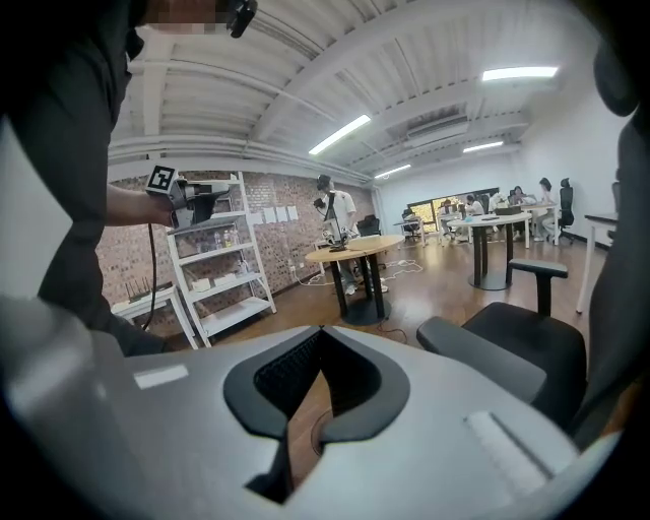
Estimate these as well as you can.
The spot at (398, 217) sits 15.7 ft from the camera.
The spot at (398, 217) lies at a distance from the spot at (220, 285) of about 16.8 ft.
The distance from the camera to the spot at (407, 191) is 14.4 ft.
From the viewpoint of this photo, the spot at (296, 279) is 9.3 ft away.
